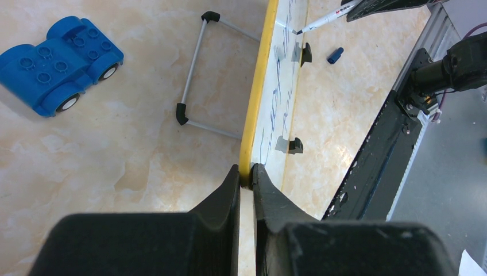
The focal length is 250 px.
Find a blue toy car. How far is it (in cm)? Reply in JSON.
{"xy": [49, 71], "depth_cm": 20.9}
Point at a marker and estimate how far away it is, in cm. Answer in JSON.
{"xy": [328, 17], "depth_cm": 26.7}
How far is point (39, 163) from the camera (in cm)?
22.6
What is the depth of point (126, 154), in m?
0.26
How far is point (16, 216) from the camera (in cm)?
21.4
